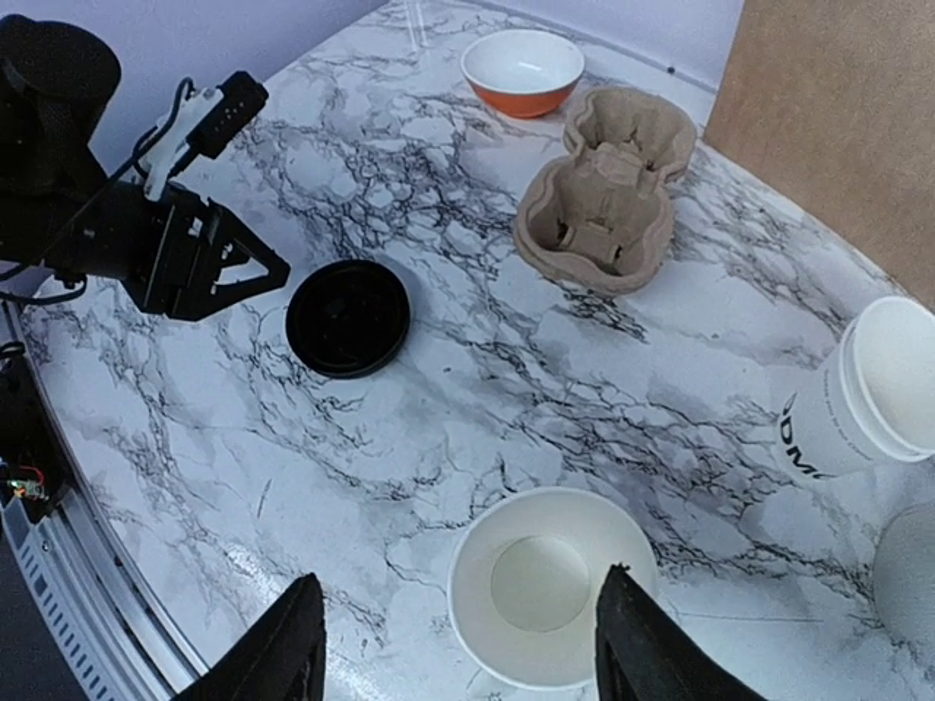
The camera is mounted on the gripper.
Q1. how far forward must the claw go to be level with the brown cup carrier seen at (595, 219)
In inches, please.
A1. 12.5 in from the fingertips.

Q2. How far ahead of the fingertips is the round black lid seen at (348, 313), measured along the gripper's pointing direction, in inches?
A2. 11.2 in in the pointing direction.

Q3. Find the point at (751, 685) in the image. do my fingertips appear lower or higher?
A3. The fingertips are higher in the image.

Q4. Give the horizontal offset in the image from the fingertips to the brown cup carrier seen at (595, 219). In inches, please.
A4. Close to 4.3 in right.

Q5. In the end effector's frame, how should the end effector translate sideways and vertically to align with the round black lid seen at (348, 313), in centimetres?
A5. It's 8.0 cm left and 5.3 cm down.

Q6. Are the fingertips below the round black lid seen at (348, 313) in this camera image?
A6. Yes.

